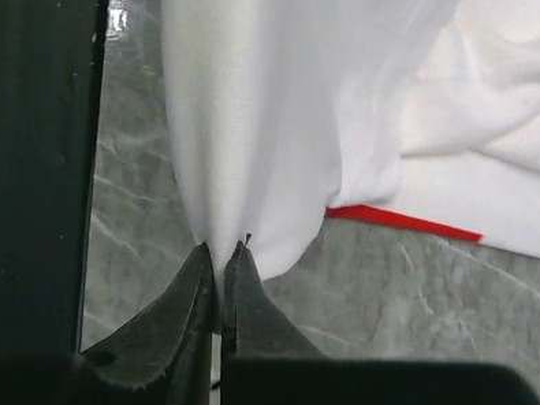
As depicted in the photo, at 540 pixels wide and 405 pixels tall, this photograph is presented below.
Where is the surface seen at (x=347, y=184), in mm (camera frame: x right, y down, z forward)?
(39, -9, 272)

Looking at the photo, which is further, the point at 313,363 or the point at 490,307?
the point at 490,307

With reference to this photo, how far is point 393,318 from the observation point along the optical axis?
309mm

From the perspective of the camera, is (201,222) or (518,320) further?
(518,320)

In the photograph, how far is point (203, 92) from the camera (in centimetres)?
13.0

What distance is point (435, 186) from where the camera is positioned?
29.5 centimetres

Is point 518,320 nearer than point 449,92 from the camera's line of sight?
No

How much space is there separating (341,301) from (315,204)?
0.321ft

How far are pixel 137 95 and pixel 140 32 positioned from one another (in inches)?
1.25

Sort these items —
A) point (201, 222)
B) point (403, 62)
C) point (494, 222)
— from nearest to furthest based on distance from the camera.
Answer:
point (201, 222) → point (403, 62) → point (494, 222)

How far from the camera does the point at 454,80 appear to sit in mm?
285

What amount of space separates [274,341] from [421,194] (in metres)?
0.227

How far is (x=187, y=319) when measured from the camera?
94mm

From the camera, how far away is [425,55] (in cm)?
28.2

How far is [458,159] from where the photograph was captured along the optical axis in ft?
0.979

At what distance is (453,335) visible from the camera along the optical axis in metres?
0.315

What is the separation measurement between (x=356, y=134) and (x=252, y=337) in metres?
0.201

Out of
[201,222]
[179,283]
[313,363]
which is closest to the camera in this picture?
[313,363]

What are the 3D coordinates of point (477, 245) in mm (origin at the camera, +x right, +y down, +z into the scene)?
(116, 24, 308)

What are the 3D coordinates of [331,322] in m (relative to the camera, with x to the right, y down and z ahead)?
(0.034, 0.067, 0.305)

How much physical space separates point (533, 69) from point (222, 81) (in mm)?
230

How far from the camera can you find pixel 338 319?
1.000 ft

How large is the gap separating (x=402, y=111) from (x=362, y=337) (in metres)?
0.127
